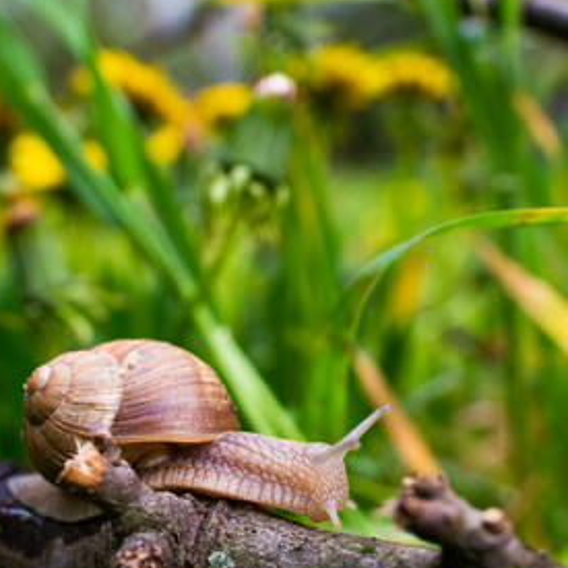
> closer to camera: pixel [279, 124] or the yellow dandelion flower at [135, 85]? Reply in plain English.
Pixel [279, 124] is closer.
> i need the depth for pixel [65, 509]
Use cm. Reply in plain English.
Approximately 15.9 centimeters.
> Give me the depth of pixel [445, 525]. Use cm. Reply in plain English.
Maybe 12.6 centimeters.
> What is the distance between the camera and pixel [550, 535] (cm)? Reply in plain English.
Roughly 27.6 centimeters from the viewpoint.
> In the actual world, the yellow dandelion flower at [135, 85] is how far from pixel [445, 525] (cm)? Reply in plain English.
They're about 28.8 centimeters apart.
